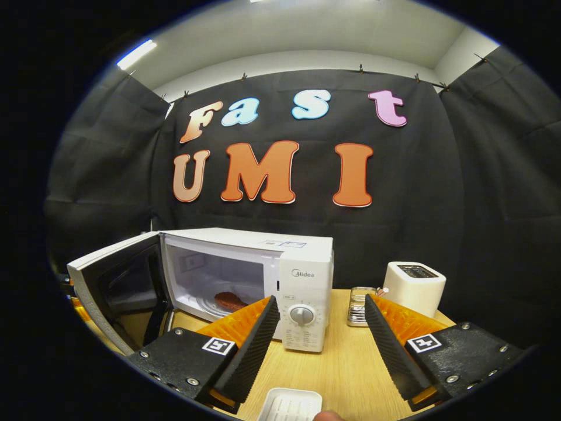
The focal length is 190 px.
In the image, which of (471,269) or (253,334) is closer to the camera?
(253,334)

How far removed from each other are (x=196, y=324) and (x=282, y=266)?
13.54 inches

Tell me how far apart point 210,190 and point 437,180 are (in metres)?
1.040

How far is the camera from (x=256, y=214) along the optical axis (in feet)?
2.553

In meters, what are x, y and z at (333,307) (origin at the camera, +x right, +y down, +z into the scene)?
(0.152, 0.343, 0.488)

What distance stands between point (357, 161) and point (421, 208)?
1.147ft

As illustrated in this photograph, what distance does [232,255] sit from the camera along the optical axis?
335 millimetres

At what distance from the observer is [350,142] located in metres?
0.696

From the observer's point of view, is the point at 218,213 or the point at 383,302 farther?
the point at 218,213

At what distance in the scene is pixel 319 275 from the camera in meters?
0.258

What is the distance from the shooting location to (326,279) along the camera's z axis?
256mm

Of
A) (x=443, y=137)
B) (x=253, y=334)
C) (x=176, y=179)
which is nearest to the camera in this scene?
(x=253, y=334)

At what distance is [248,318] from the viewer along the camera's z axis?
0.370 ft

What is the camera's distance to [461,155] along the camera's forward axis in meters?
0.516

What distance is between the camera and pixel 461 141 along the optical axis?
507mm

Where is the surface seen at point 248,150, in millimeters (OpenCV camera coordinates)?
(-156, -308, 807)

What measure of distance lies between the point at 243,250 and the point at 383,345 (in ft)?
0.933
